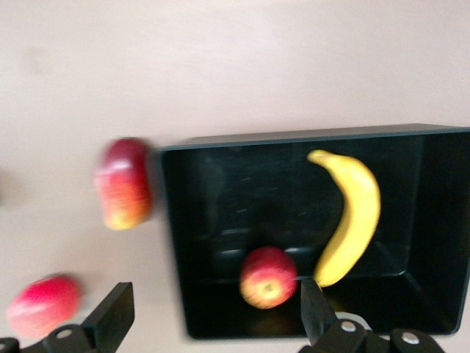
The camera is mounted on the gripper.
Question: Making a two-panel strip of the fruit at x=268, y=283 and the banana arranged as they are in the photo, which panel goes on the left, the banana or the fruit at x=268, y=283?
Answer: the fruit

Question: Would pushing the fruit at x=268, y=283 toward the banana send it rightward in this image?
Answer: yes

Question: In standard image coordinates, where y grows downward, which of the fruit at x=268, y=283 or the banana has the smaller y value?
Answer: the banana

